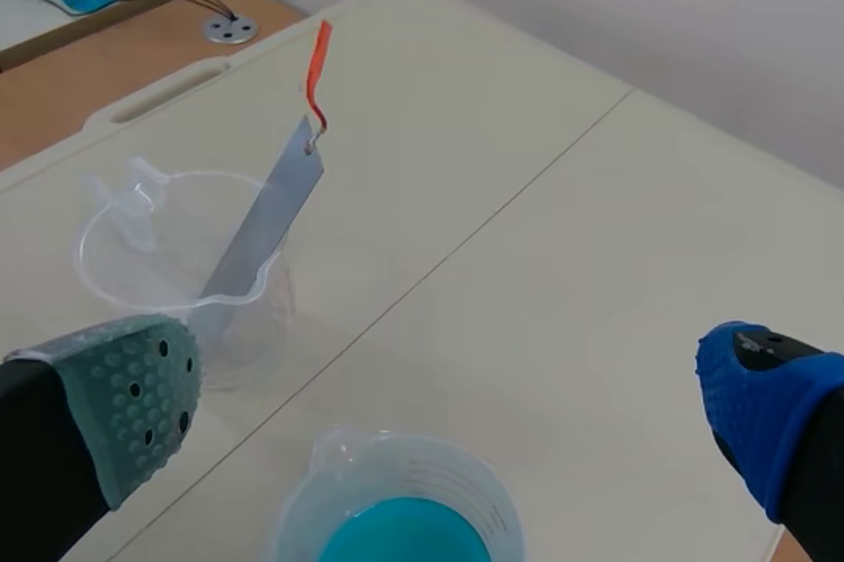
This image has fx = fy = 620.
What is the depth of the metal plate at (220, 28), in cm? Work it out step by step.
Physical size ≈ 7.7 cm
Opposite edges: (202, 28), (257, 28)
Size in the image = 257 - 202 = 55 px
Depth = focal length × physical size / size in the image = 620 × 7.7 / 55 = 86.8 cm
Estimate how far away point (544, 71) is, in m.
0.536
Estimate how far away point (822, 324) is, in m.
0.412
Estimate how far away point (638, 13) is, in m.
0.634
